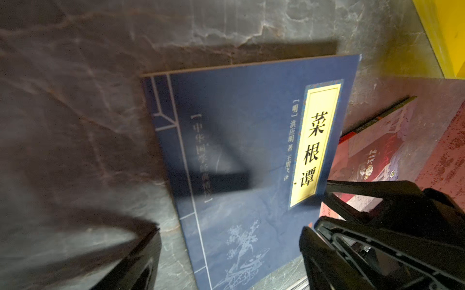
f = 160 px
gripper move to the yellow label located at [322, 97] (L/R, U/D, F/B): Right 61 mm, then up 65 mm, then forward 46 mm
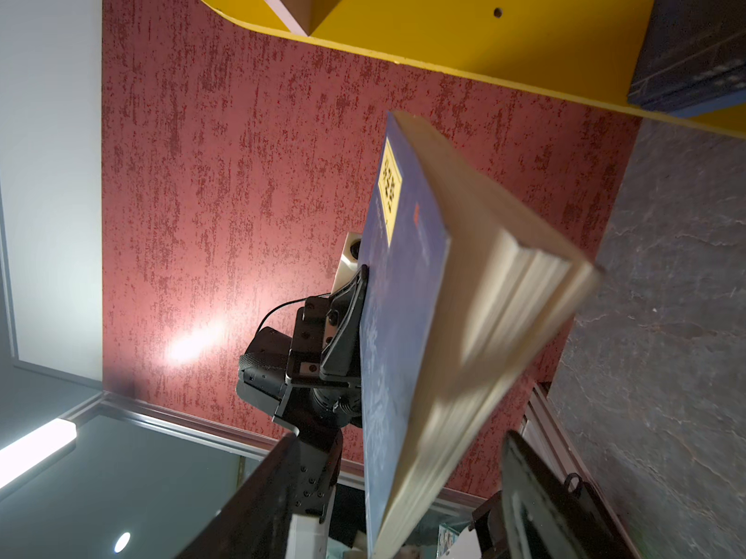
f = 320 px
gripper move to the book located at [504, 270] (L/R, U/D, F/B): Right 22 mm, then up 61 mm, then back 9 mm
